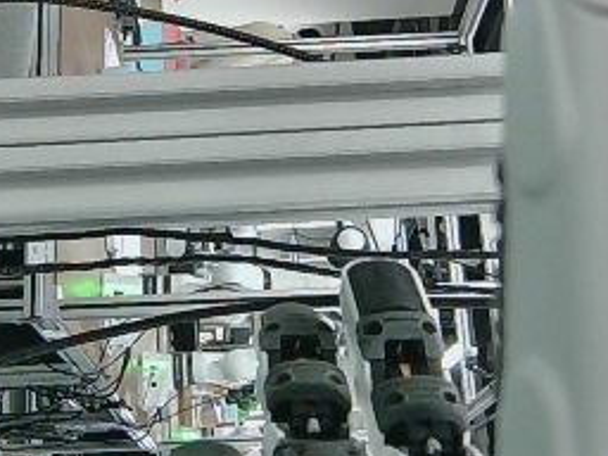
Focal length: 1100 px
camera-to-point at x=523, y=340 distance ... 2.8 in
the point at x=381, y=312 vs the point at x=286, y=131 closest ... the point at x=381, y=312
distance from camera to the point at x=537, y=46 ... 2.9 in
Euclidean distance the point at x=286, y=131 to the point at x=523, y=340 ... 15.0 in
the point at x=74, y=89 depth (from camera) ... 17.6 in
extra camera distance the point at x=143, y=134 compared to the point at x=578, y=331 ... 14.8 in
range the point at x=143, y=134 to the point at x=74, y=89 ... 1.4 in
